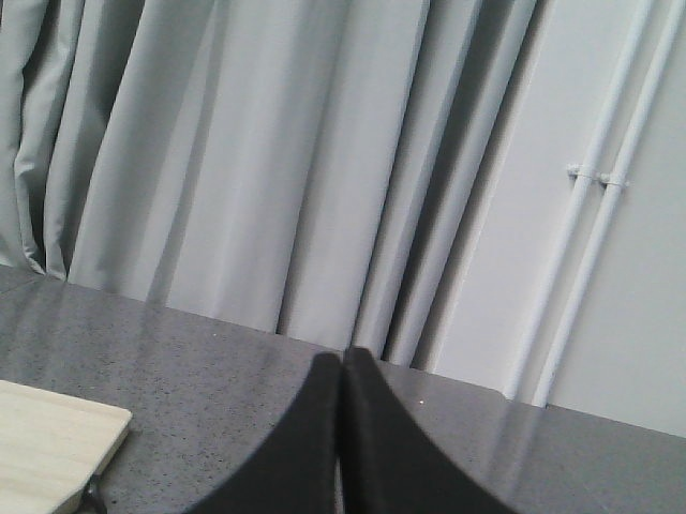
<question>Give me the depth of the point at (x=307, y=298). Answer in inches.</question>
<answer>30.4 in</answer>
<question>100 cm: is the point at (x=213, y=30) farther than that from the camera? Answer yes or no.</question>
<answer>No</answer>
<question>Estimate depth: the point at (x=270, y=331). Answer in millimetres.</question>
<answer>762 mm</answer>
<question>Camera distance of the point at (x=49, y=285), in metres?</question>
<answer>0.692 m</answer>
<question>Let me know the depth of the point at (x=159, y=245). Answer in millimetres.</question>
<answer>747 mm</answer>
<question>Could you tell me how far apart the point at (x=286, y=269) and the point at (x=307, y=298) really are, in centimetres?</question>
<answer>5.4 cm</answer>
